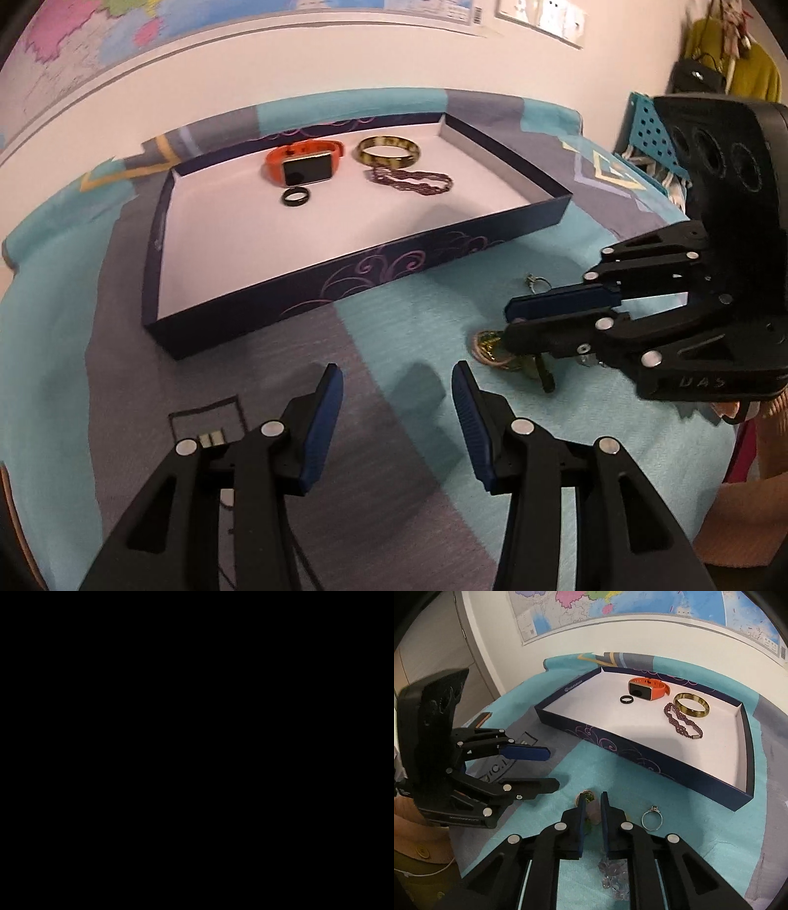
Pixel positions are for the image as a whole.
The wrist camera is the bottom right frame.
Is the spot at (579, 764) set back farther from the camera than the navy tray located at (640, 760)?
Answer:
yes
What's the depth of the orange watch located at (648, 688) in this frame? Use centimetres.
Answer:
20.2 cm
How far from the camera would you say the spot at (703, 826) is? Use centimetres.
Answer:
9.6 cm
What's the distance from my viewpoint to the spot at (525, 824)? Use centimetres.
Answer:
13.3 cm
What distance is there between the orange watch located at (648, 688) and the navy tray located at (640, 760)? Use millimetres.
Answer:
131 mm
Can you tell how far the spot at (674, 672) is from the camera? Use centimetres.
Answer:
25.0 cm
